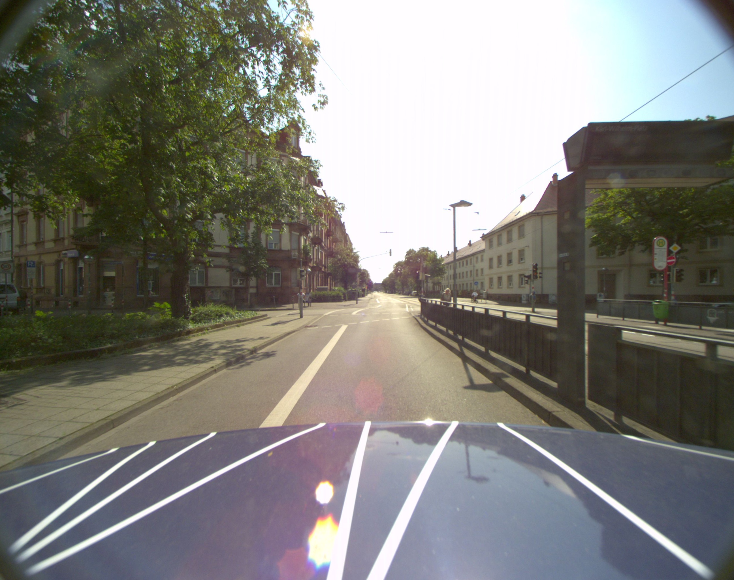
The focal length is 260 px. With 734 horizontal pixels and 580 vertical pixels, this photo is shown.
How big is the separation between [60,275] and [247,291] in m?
13.8

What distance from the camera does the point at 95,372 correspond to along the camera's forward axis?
195 inches

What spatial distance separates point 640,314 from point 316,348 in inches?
568

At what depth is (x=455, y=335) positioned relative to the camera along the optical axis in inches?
289

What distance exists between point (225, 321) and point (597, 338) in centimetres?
1358

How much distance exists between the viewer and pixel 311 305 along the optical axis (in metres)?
24.6

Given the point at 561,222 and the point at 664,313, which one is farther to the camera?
the point at 664,313

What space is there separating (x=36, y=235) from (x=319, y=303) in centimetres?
2458

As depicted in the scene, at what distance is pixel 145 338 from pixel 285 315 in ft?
32.1

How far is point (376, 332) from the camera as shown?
10147 mm

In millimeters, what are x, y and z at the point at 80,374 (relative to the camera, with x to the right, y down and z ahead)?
(-5367, 1526, 4809)

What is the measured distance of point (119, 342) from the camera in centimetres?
608

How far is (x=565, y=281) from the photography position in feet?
9.88

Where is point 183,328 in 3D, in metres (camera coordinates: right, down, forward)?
(-5.90, 1.15, 8.24)

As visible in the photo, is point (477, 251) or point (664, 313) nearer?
point (664, 313)

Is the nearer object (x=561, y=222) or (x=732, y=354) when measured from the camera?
(x=561, y=222)

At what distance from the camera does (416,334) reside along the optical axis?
946 cm

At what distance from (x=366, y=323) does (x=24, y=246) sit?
3192cm

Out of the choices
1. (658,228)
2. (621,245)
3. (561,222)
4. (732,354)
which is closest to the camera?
(561,222)

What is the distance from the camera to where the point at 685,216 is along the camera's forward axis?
19404mm

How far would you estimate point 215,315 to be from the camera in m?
10.1

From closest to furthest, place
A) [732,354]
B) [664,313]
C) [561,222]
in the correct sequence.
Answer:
[561,222], [732,354], [664,313]

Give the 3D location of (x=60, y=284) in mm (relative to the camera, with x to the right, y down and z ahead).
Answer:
(-24731, -679, 20723)
